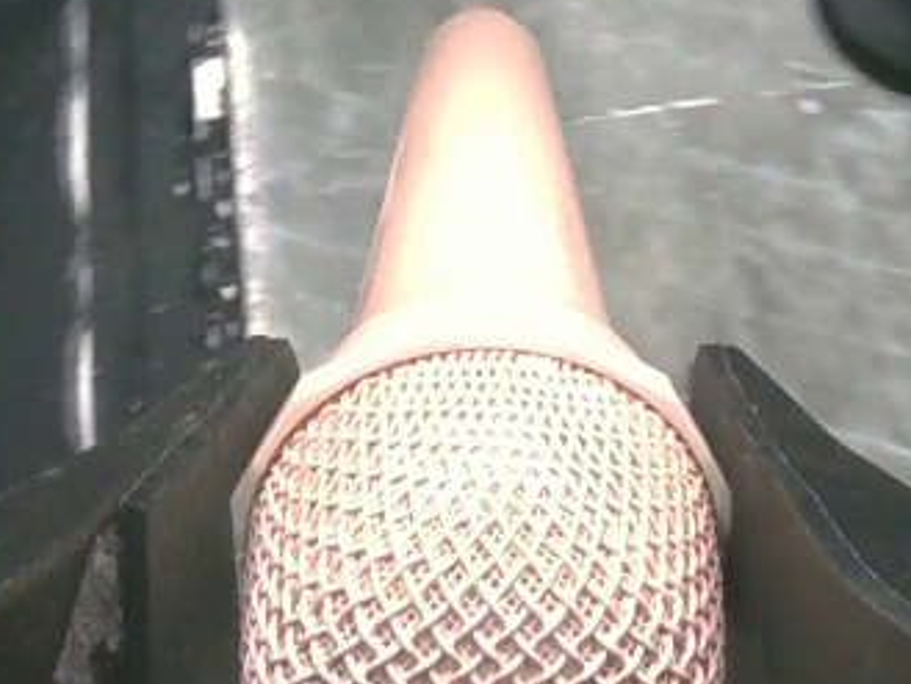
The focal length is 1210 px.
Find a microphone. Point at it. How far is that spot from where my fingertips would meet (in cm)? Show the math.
Where the fingertips would meet: pixel (493, 370), depth ≈ 14.9 cm
Microphone: pixel (480, 502), depth ≈ 9.6 cm
Forward = object depth - fingertip depth = 9.6 - 14.9 = -5.3 cm
Right of the fingertips ≈ 0.1 cm
Down from the fingertips ≈ 0.4 cm
Distance = √(forward² + right² + down²) = √((-5.3)² + 0.1² + 0.4²) = 5.3 cm
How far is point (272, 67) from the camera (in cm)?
54.3
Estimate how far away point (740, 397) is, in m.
0.12
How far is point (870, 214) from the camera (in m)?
0.52
